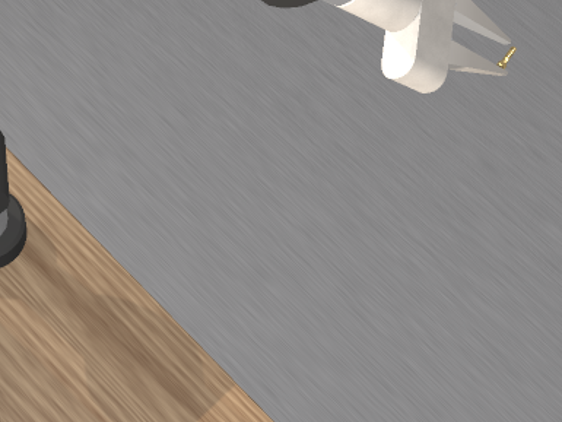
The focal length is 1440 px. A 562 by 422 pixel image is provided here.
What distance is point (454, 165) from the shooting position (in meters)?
2.483

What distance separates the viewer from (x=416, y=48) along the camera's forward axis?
4.203 ft

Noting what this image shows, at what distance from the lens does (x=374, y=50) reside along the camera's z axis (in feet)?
8.468

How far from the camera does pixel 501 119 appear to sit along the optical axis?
2.535 metres

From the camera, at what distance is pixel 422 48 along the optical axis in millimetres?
1287

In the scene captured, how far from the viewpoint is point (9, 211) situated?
1527 millimetres

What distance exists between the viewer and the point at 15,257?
1.534 metres
